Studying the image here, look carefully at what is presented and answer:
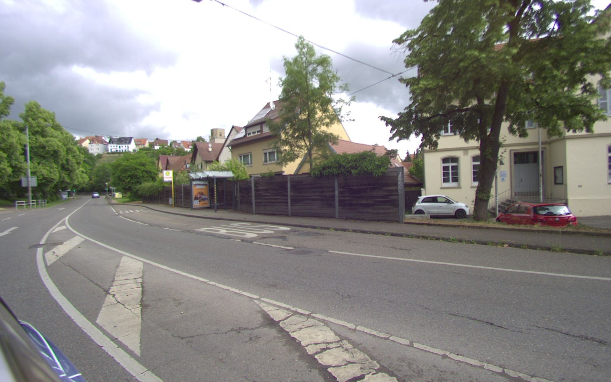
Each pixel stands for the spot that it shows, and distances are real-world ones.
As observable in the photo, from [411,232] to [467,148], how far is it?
1579 cm

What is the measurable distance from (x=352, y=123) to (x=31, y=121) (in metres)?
53.0

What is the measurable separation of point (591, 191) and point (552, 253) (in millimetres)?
15941

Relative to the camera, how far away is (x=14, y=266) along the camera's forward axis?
6.84 meters

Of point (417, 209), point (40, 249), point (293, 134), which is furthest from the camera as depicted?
point (417, 209)

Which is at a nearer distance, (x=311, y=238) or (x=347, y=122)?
(x=311, y=238)

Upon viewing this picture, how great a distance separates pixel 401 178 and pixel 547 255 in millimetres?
5601

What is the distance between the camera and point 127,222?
62.3 ft

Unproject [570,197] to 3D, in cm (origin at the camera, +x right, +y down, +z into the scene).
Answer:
(1567, 45, 1843)

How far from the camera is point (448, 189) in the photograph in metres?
23.0

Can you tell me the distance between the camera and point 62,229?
49.0 feet

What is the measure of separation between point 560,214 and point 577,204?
28.8 ft

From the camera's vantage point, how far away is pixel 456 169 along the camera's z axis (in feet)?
86.2

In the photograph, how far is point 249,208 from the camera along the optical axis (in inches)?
734

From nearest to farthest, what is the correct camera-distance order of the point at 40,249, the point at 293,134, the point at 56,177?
the point at 40,249
the point at 293,134
the point at 56,177

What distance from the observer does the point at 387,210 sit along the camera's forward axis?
12.2m

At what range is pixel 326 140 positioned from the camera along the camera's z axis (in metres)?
16.3

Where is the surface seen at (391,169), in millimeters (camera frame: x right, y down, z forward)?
(3445, -760, 12083)

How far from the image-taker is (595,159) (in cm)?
1804

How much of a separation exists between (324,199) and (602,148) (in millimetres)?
16573

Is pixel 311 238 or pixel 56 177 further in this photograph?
pixel 56 177

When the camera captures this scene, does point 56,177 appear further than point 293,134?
Yes

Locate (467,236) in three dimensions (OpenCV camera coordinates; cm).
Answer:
(449, 122, 851)
